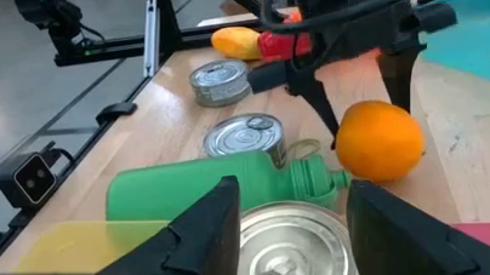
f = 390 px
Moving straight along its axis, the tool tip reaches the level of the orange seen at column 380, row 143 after 19.7 centimetres.
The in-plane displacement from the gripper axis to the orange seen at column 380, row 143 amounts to 9.2 centimetres right and 6.9 centimetres down.
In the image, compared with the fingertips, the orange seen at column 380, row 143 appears higher.
